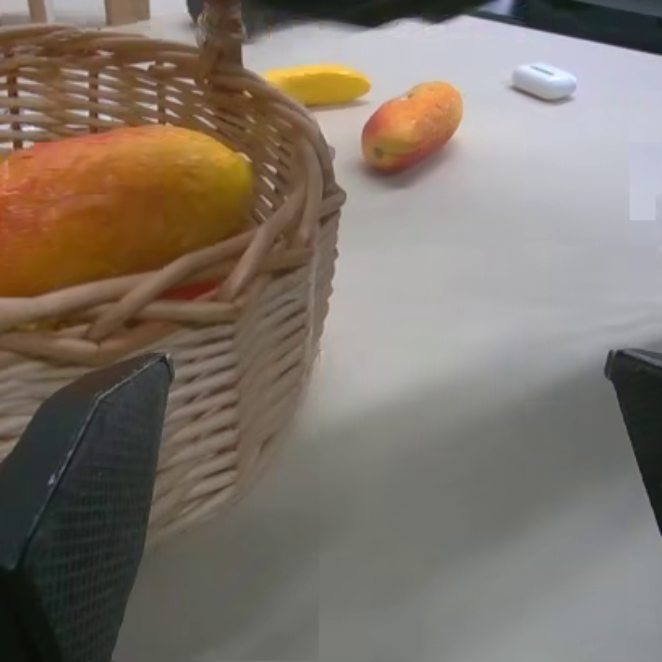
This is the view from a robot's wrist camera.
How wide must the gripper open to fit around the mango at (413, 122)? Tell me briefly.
Roughly 4.3cm.
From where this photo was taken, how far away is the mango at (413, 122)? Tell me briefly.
The mango at (413, 122) sits about 41.0cm away.
